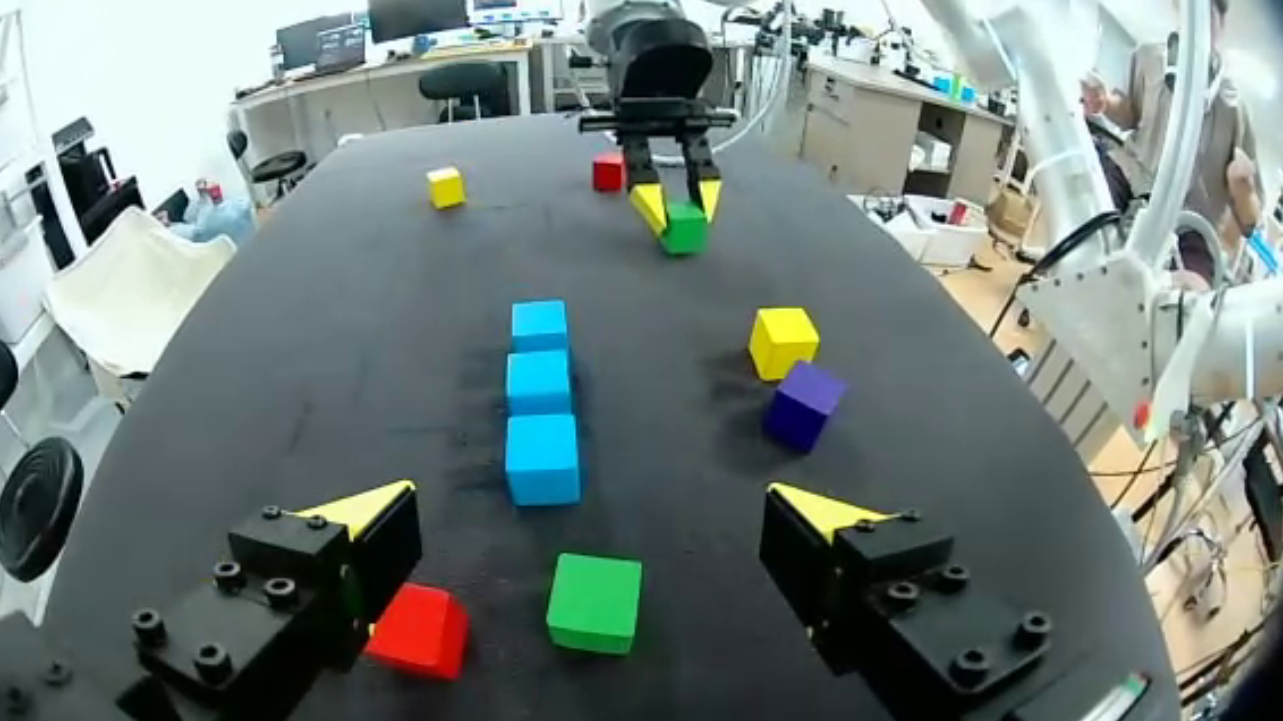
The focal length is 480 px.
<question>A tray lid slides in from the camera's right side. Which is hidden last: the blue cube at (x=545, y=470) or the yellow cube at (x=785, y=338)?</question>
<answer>the blue cube</answer>
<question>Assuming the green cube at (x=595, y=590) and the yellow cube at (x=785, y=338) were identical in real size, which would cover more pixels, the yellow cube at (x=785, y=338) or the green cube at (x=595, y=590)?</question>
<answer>the green cube</answer>
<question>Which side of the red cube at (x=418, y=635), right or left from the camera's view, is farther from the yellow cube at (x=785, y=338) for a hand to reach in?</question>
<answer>left</answer>
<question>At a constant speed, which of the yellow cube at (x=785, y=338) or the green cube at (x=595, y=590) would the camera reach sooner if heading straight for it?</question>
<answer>the green cube</answer>
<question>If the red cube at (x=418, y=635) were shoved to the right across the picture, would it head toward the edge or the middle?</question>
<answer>the middle</answer>
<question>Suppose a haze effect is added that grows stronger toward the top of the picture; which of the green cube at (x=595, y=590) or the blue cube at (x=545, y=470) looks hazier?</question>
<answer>the blue cube</answer>
